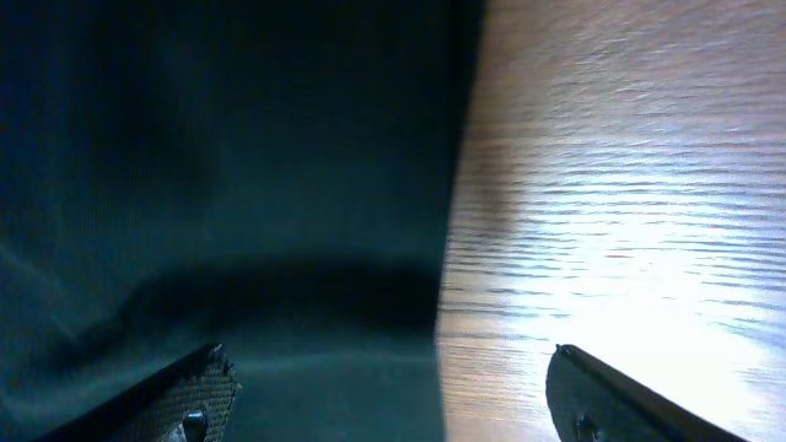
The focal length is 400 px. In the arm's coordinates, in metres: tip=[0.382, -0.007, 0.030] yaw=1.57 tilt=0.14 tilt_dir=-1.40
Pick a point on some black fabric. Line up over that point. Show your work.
Black fabric: at (230, 130)
Where the gripper would land: (404, 280)
Error right in the image ≈ -0.050 m
Error up in the image ≈ 0.047 m
Image right, in the arm's axes = (cos(yaw), sin(yaw)) = (cos(1.57), sin(1.57)) = (0.001, 1.000)
Image up, in the arm's axes = (-sin(yaw), cos(yaw)) = (-1.000, 0.001)
Move = error right * image right + error up * image up = -0.050 * (0.001, 1.000) + 0.047 * (-1.000, 0.001) = (-0.047, -0.050) m
Goal = tip + move = (0.382, -0.007) + (-0.047, -0.050) = (0.335, -0.057) m
Length of the move = sqrt((-0.047)^2 + (-0.050)^2) = 0.069 m
Lined up before moving (within 0.02 m)? 0.069 >= 0.02, so no
